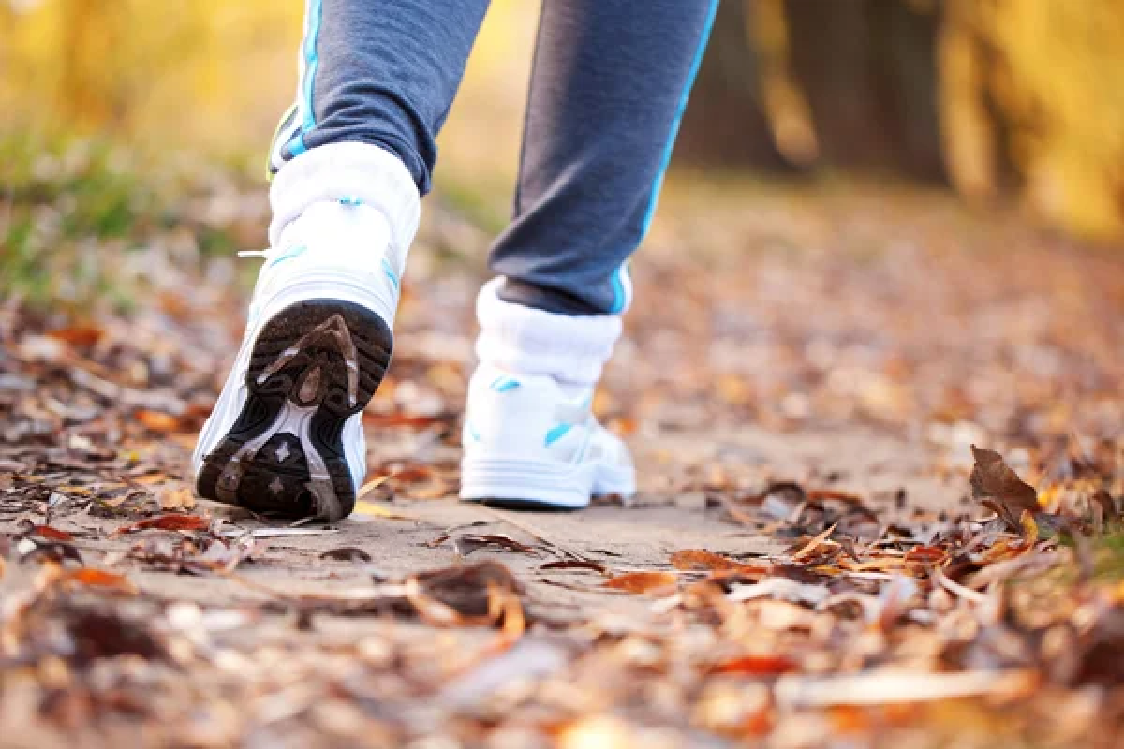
The dry brown leaf at x=459, y=590 or the white sock at x=544, y=339, farther from camera?
the white sock

What distance is the fallen leaf at x=900, y=688 from the camera at? No need to be exact. Write numbers in words.
eighty-one centimetres

In terms of distance to the camera, which is greater: the point at x=345, y=102 or the point at x=536, y=150?
the point at x=536, y=150

I'd like to know how much farther the point at x=499, y=422 is than the point at x=381, y=58 from where the camera is. No need to be exact. Write numbers in words.
twenty centimetres

Quick sanity check: the shoe sole at x=300, y=412 more than 50 centimetres out from the camera?
yes

Given 50 centimetres, is the white sneaker at x=310, y=347 nearer the camera than that?
no

